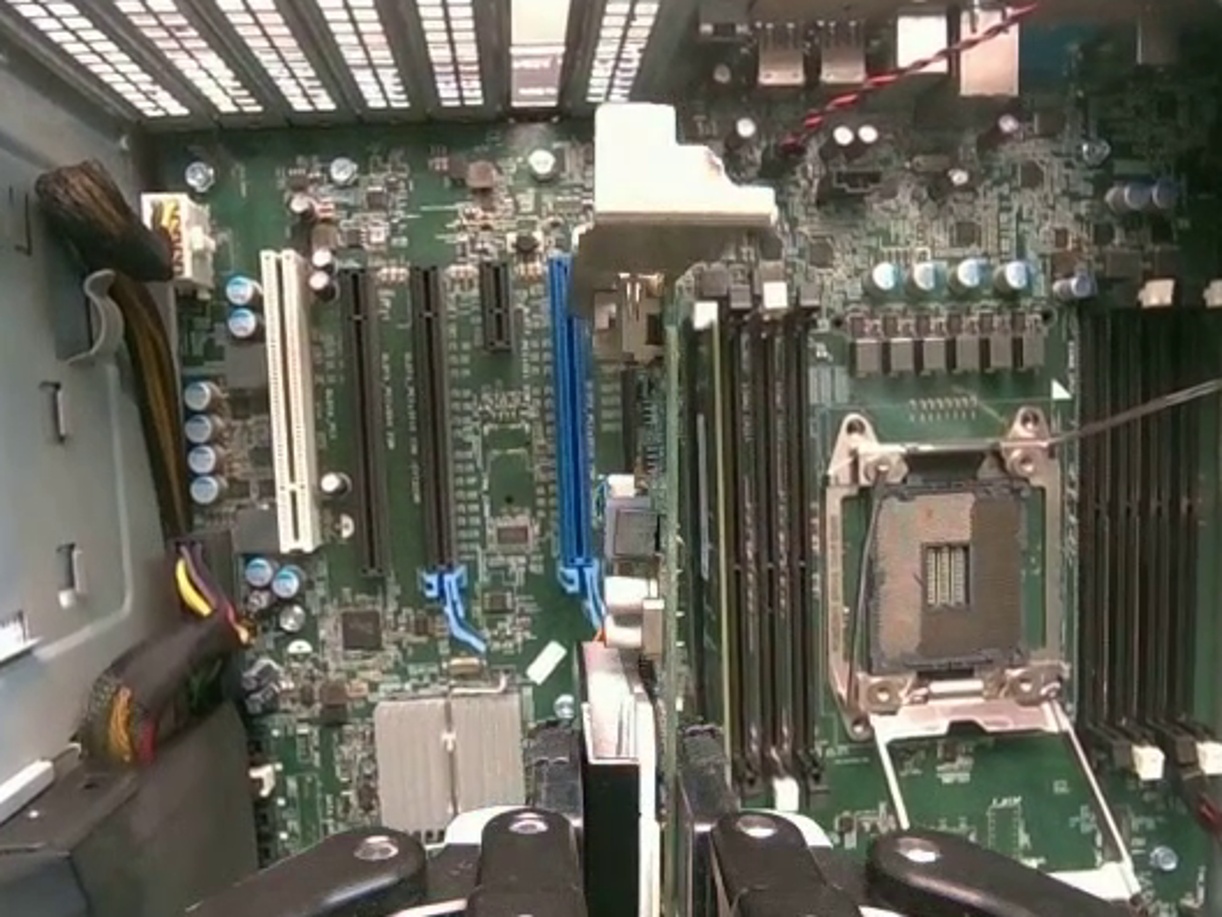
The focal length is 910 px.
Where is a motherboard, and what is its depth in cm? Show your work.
Position in the image: (982, 276)
Endpoints: (200, 529), (1211, 482)
Apparent span = √((1211 − 200)² + (529 − 482)²) = 1012 px
Physical span ≈ 31.6 cm
Depth = focal length × physical span ÷ apparent span = 910 × 31.6 ÷ 1012 = 28.4 cm
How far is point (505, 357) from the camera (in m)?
0.28
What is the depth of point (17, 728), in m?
0.19
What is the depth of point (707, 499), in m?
0.28
